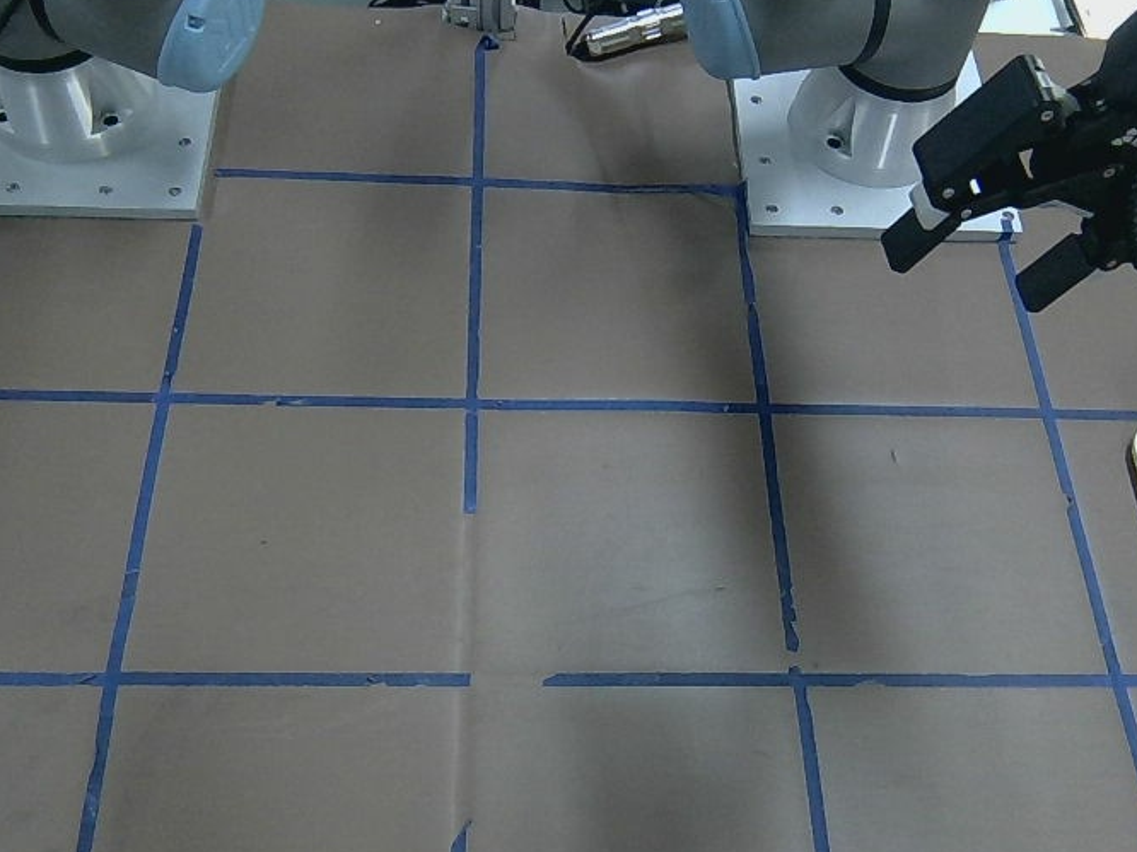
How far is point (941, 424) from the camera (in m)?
0.984
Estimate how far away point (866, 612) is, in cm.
89.8
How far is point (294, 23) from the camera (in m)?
1.177
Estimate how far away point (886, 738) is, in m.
0.843
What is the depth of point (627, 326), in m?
1.016
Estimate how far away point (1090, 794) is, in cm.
83.1
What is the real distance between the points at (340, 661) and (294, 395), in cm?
23.4
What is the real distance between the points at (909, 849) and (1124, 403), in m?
0.438
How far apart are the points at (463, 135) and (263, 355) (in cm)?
29.8
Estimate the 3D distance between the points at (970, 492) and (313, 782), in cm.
55.2
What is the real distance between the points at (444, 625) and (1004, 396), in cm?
50.5
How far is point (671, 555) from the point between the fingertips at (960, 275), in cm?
38.4
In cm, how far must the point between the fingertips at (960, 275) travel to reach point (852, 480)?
39.1
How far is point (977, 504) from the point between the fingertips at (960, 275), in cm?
41.7
